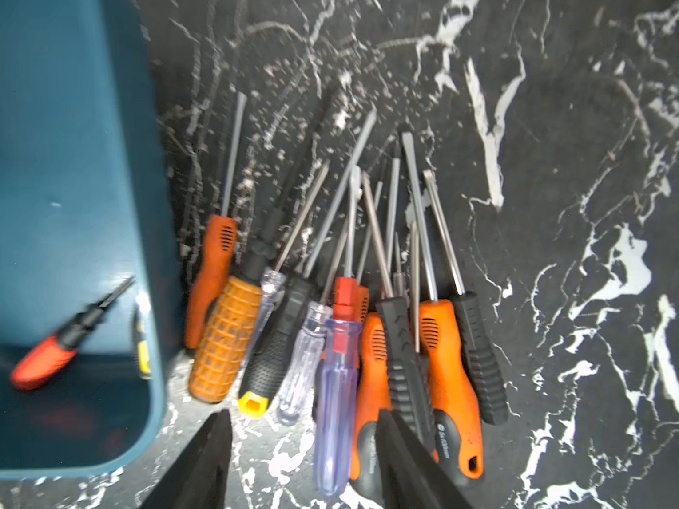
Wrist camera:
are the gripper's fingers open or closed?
the gripper's fingers are open.
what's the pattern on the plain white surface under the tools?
it's black with white marbling
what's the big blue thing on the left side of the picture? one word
box
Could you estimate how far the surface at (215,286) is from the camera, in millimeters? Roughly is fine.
172
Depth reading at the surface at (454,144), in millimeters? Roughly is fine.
187
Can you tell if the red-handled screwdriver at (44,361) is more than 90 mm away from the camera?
Yes
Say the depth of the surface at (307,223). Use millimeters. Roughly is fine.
189
